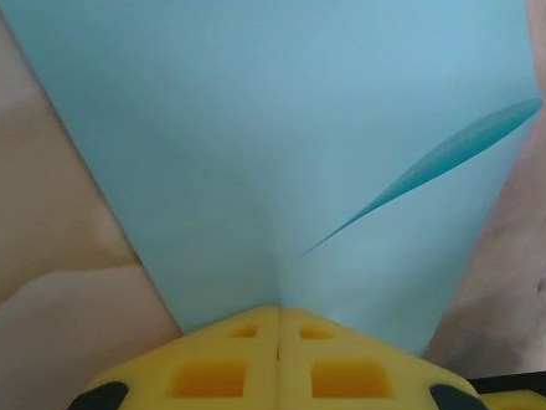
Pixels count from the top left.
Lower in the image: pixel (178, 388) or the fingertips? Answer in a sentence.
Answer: Pixel (178, 388) is lower in the image.
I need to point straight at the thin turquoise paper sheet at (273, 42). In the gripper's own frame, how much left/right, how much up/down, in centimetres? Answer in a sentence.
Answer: The in-plane displacement from the gripper axis to the thin turquoise paper sheet at (273, 42) amounts to 0.1 cm left and 5.4 cm up.
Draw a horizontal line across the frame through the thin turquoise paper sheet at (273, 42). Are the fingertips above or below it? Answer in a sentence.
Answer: In the frame, the fingertips are below the thin turquoise paper sheet at (273, 42).
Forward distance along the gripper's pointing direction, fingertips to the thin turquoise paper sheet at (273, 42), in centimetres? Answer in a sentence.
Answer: The gripper's remaining advance to be level with the thin turquoise paper sheet at (273, 42) is 0.6 cm.
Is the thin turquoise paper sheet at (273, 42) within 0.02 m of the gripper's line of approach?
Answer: no
